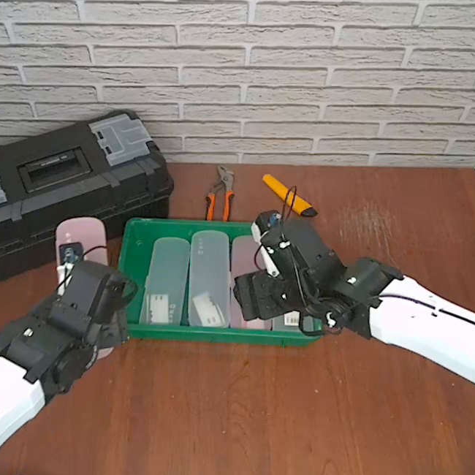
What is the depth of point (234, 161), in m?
1.260
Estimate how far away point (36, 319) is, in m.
0.565
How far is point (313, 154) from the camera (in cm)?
124.9
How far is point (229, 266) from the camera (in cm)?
101.6
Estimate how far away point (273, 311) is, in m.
0.748
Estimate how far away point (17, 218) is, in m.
0.927
